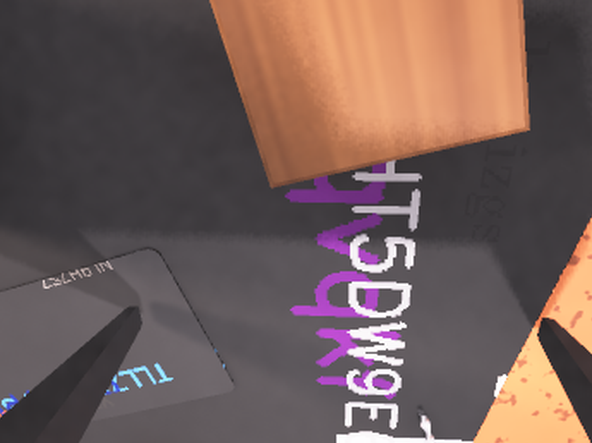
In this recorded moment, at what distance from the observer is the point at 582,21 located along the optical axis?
8.5 centimetres

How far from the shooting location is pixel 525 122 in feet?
0.192

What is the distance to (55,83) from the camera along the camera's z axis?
10.2 centimetres

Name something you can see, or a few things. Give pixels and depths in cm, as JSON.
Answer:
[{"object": "cube", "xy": [366, 21], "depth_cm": 5.5}, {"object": "card", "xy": [64, 316], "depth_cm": 13.2}]

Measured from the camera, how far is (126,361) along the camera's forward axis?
0.453ft

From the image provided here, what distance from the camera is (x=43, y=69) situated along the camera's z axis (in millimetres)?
101

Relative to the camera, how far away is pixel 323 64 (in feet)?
0.190

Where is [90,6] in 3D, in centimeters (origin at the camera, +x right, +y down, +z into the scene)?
(-4.3, -4.5, 9.4)

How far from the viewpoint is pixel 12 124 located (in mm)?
108

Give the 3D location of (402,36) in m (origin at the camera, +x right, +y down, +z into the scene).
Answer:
(0.014, -0.023, 0.055)

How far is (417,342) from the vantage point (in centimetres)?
12.4
